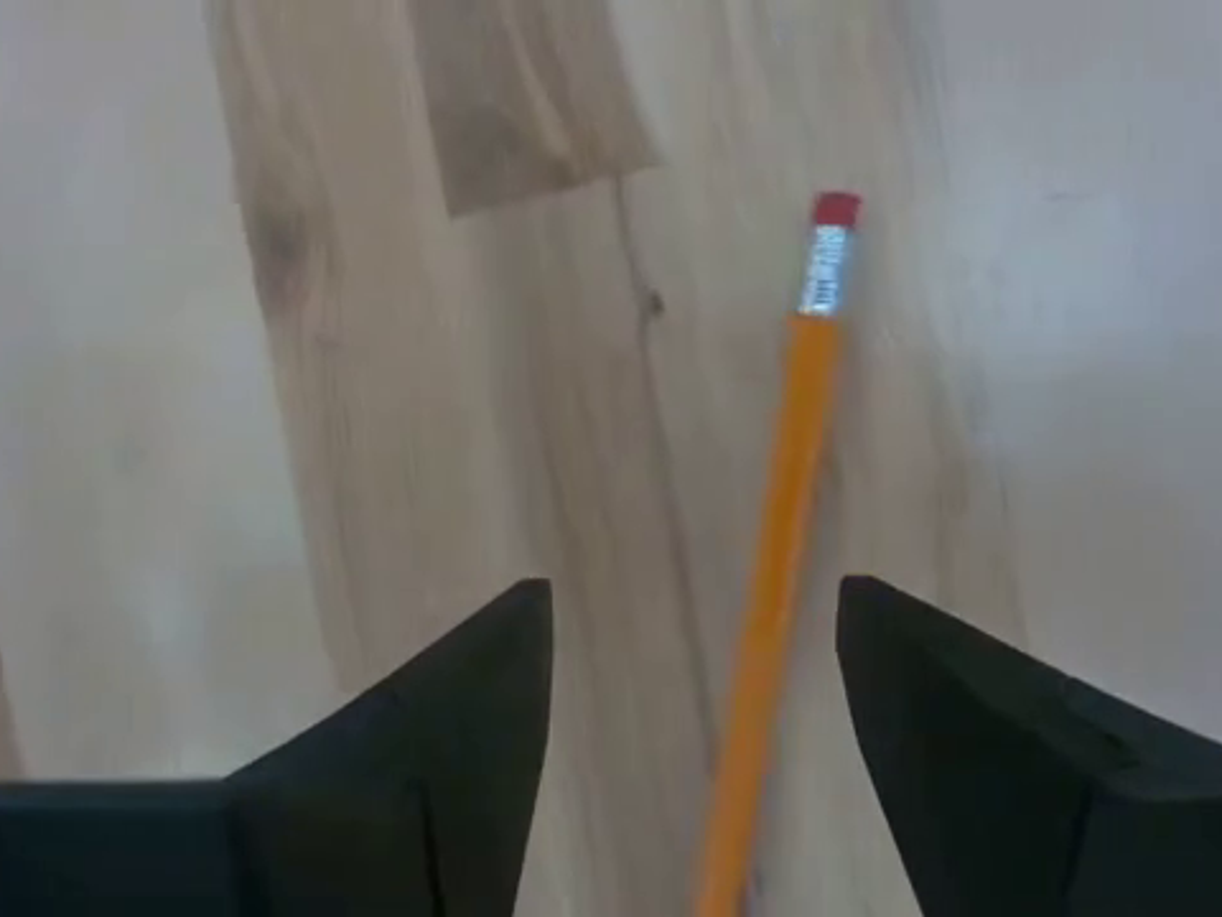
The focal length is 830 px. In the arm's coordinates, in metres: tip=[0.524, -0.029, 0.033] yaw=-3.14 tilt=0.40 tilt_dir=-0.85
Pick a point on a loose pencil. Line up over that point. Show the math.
Loose pencil: at (780, 520)
Going straight down, the gripper lands at: (736, 555)
Error right in the image ≈ 0.008 m
Error up in the image ≈ 0.007 m
Image right, in the arm's axes = (cos(yaw), sin(yaw)) = (cos(-3.14), sin(-3.14)) = (-1.000, -0.002)
Image up, in the arm's axes = (-sin(yaw), cos(yaw)) = (0.002, -1.000)
Move = error right · image right + error up · image up = 0.008 · (-1.000, -0.002) + 0.007 · (0.002, -1.000) = (-0.008, -0.007) m
New position = tip + move = (0.524, -0.029) + (-0.008, -0.007) = (0.516, -0.036) m
Length of the move = √((-0.008)² + (-0.007)²) = 0.011 m
Lined up before moving (within 0.02 m)? 0.011 < 0.02, so yes
